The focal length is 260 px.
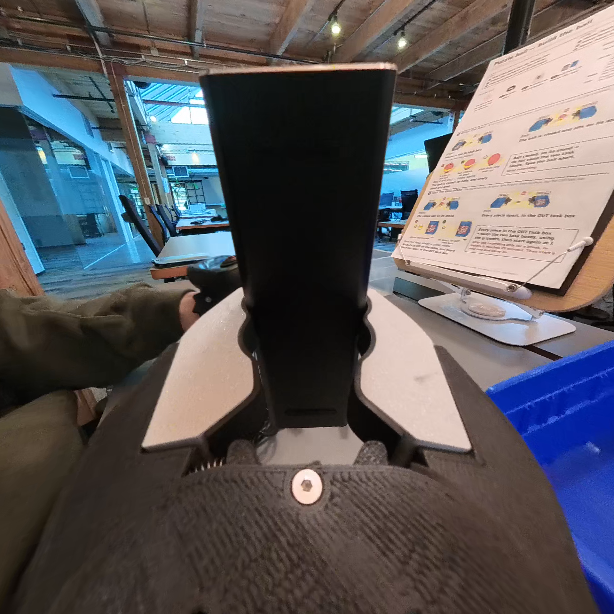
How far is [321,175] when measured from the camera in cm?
7.7

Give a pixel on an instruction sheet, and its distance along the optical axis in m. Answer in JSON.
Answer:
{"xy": [518, 172], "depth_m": 0.400}

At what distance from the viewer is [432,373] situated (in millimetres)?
80

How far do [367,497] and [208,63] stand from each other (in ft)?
19.769

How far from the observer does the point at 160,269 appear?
2.779 feet

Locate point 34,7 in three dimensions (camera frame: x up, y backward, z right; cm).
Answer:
(385.0, -331.2, -350.0)

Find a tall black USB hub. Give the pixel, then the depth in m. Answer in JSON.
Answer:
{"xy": [299, 216], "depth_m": 0.083}

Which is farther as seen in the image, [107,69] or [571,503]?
[107,69]

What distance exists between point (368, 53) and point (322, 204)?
6613mm

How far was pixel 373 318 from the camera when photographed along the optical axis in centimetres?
10.3

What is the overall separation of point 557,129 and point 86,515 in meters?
0.599

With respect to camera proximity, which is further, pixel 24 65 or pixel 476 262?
pixel 24 65

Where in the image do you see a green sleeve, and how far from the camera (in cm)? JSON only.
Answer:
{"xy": [83, 325], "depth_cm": 31.5}

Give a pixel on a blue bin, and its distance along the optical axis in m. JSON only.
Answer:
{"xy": [564, 432], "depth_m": 0.222}

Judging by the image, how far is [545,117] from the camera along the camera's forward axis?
1.292 feet

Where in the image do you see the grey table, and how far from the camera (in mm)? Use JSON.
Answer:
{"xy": [482, 349], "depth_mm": 404}

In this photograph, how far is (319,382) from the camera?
0.125 m

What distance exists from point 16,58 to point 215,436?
244.66 inches

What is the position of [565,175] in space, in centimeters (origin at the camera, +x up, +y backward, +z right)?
(17.8, -34.9, 35.0)

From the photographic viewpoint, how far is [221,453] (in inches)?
2.64

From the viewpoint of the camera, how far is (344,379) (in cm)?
12.4

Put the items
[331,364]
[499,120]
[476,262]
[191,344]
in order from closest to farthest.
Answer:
1. [191,344]
2. [331,364]
3. [476,262]
4. [499,120]
